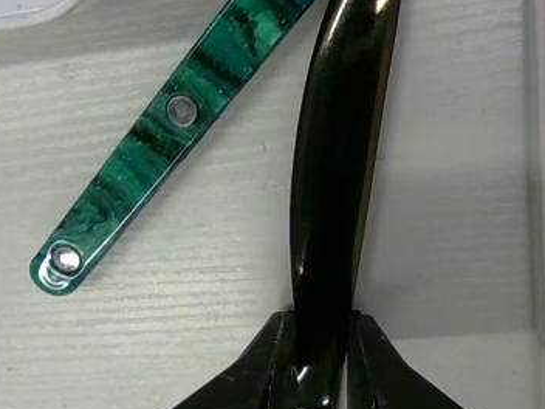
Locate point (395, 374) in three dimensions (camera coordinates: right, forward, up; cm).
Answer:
(2.0, 9.8, -2.8)

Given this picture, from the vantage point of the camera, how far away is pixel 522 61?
120 millimetres

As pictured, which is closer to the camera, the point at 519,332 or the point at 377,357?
the point at 377,357

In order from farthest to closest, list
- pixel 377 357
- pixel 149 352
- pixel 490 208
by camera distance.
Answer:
pixel 149 352 > pixel 490 208 > pixel 377 357

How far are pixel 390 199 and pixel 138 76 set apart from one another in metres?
0.060

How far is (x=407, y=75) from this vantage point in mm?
124

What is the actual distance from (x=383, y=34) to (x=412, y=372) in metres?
0.064

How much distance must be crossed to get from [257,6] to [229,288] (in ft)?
0.214

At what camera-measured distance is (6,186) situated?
14.4 centimetres

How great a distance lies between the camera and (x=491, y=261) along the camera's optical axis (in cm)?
13.6

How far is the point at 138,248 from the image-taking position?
14.6 cm

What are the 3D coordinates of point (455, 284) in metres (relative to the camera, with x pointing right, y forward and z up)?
(0.043, 0.139, -0.019)

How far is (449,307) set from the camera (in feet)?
0.464

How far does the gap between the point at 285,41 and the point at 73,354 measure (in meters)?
0.096

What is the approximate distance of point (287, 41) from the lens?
0.409 ft

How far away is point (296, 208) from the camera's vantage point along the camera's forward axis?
0.132 m

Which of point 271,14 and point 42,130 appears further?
point 42,130

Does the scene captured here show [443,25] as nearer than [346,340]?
Yes

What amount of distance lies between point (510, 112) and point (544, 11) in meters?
0.020

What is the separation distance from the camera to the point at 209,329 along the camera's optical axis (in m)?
0.152

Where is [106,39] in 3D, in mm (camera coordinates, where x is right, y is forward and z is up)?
(-34, 129, 33)

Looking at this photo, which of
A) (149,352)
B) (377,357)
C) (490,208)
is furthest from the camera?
(149,352)
